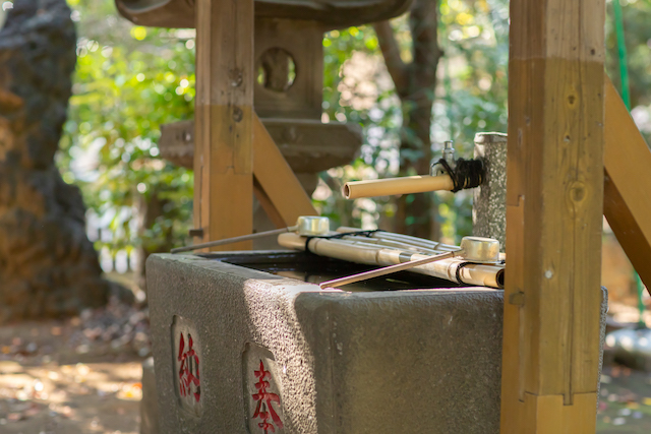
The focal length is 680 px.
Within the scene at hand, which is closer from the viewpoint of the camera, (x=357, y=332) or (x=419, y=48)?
(x=357, y=332)

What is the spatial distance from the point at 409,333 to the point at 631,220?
624 mm

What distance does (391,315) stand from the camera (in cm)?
136

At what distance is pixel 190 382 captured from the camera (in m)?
2.06

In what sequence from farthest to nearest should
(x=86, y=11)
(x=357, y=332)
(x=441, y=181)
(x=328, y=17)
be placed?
(x=86, y=11) > (x=328, y=17) > (x=441, y=181) > (x=357, y=332)

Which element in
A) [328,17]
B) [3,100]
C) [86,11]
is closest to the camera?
[328,17]

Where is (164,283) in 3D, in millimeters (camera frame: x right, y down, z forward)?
(-509, 209, 2156)

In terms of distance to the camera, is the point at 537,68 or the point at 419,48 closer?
the point at 537,68

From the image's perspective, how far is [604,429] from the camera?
348 cm

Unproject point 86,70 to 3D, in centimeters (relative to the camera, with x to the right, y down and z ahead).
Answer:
(-208, -128, 596)

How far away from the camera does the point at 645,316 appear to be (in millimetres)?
6773

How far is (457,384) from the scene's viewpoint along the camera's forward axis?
1.43 meters

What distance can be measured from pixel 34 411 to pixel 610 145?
10.8 feet

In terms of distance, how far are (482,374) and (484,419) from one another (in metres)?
0.10

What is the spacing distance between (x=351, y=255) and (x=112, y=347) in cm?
367

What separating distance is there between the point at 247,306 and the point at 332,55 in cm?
360

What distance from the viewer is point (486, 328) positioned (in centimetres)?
146

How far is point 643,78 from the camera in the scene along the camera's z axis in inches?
300

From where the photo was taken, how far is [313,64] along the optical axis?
361 cm

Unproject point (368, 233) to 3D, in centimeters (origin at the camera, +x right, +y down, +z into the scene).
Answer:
(15, 5, 231)

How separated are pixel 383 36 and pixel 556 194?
151 inches

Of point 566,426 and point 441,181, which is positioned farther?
point 441,181

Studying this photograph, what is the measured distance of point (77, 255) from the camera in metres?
6.26
